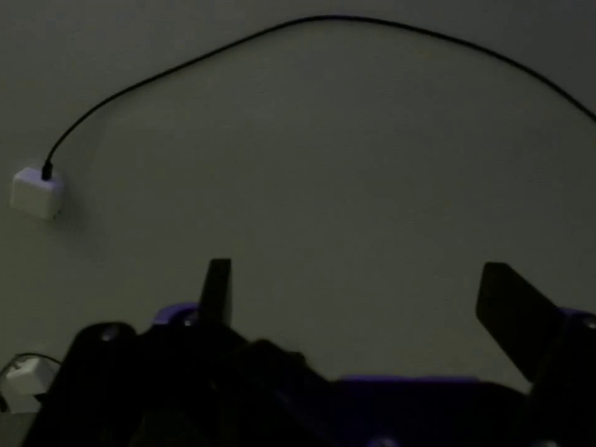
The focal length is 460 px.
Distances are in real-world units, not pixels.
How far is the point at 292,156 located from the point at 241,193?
0.232ft

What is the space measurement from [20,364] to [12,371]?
1.2 cm

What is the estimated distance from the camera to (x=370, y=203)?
0.50m

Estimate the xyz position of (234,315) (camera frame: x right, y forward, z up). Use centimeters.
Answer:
(-8.2, 58.0, -11.8)

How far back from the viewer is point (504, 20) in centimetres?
41.3

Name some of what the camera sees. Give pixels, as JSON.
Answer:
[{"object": "cable", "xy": [336, 18]}]

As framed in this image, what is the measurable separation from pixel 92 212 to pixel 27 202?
2.58 inches

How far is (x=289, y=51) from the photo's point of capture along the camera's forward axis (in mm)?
425

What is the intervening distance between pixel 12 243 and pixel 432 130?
0.49 meters

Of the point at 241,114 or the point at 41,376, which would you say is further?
the point at 41,376

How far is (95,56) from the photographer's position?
1.397 ft

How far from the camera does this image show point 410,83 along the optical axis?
17.34 inches

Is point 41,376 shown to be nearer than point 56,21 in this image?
No

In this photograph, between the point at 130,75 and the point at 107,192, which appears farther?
the point at 107,192

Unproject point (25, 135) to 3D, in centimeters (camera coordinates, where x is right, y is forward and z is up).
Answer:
(-28.5, 46.3, 9.2)

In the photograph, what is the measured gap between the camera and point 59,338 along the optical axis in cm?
60.0

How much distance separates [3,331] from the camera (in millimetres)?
595

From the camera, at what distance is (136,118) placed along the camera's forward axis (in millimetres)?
455
